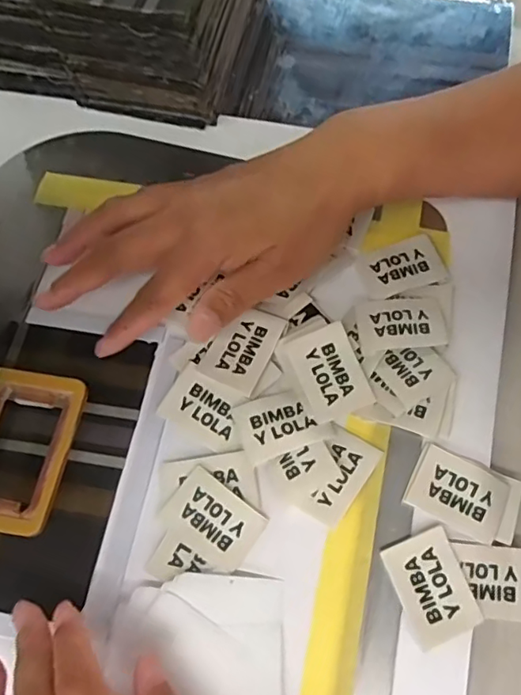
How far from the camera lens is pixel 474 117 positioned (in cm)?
30.0

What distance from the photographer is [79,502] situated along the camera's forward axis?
0.292 meters

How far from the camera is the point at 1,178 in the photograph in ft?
1.266

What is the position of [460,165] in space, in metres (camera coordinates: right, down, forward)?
(0.114, -0.102, 0.301)

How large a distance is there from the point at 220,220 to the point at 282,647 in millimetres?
213

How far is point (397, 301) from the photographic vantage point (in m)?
0.306

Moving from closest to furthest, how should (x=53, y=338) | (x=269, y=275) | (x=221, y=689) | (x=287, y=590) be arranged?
(x=221, y=689) < (x=287, y=590) < (x=269, y=275) < (x=53, y=338)

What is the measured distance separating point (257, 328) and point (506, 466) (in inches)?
6.34

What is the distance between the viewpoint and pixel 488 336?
30.9cm

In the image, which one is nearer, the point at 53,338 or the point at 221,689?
the point at 221,689

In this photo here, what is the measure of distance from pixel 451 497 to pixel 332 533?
6.4cm

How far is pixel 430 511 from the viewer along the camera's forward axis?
10.24 inches

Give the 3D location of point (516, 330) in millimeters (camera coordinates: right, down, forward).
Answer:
(161, -10, 321)

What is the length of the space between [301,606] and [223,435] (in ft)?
0.317

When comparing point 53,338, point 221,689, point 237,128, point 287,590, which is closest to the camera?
point 221,689

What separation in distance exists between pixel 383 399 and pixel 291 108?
8.75 inches

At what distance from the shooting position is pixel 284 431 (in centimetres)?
28.1

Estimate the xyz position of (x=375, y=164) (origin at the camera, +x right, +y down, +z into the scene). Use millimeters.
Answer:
(64, -99, 296)

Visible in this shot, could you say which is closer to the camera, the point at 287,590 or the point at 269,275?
the point at 287,590

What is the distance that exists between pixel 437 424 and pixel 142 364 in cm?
17.1

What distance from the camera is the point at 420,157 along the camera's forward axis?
0.973 feet

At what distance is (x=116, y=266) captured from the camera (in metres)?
0.304
